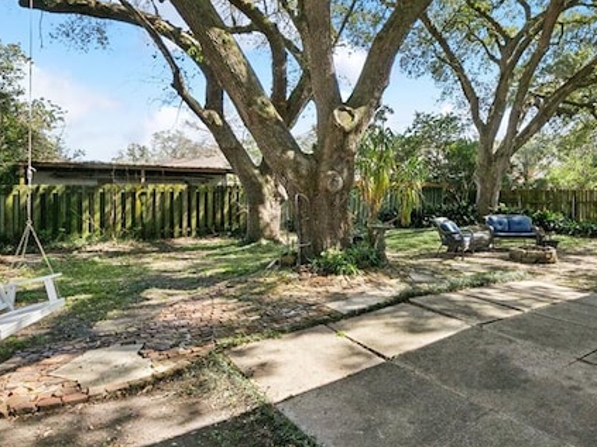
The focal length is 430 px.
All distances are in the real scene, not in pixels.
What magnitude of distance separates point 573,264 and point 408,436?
679 cm

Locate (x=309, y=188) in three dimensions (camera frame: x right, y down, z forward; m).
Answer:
(0.19, -0.53, 6.23)

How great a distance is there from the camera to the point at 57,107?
19.3 metres

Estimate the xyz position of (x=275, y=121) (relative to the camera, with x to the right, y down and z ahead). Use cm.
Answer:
(-29, -145, 603)

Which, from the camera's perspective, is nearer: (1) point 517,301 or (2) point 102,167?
(1) point 517,301

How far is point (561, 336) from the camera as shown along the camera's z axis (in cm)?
373

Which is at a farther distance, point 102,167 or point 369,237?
point 102,167

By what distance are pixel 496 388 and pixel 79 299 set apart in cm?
502

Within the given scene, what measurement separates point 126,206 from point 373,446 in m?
10.9

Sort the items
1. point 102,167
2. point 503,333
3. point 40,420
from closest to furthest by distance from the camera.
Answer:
point 40,420 → point 503,333 → point 102,167

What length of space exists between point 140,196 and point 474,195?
11.2m

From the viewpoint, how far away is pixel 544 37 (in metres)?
9.62

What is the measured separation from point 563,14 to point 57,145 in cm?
2240

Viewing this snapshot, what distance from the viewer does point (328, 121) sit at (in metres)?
6.04

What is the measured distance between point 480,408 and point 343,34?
12503mm

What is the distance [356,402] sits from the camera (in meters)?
2.84

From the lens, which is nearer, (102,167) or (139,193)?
(139,193)

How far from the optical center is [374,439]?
242cm

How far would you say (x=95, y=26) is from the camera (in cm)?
1081

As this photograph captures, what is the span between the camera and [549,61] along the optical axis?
1336cm

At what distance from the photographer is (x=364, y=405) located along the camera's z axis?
2795mm

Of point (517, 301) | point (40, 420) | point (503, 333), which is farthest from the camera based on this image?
point (517, 301)

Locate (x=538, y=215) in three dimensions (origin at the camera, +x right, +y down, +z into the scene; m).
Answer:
(7.58, -0.26, 12.57)
